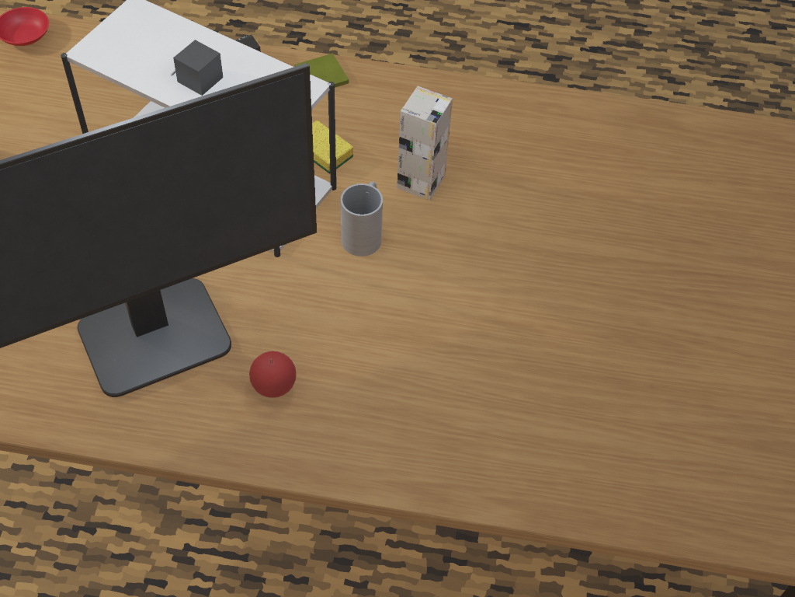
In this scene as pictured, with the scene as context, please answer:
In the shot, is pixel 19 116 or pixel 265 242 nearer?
pixel 265 242

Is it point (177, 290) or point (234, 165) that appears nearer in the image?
point (234, 165)

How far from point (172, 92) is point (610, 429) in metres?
0.886

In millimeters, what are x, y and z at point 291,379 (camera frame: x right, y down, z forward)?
(-166, 127, 1774)

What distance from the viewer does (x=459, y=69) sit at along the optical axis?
320.3 cm

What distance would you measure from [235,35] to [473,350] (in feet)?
5.660

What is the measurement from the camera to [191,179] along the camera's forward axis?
161.5 centimetres

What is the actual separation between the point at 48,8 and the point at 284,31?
694 mm

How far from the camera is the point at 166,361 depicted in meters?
1.830

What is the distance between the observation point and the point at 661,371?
1858 millimetres

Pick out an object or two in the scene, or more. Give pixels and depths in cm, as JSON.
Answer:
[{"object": "monitor", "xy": [154, 225], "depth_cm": 165.1}, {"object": "mug", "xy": [361, 228], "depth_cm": 191.4}]

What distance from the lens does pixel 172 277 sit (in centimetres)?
176.4

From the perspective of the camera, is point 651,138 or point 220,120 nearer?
point 220,120

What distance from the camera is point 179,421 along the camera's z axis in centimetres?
177.7

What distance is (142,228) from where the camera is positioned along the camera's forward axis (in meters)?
1.646

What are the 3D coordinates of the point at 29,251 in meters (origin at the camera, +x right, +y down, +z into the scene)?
(-0.511, -0.065, 1.574)

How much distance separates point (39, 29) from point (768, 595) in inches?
73.94

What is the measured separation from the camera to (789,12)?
3.387 m
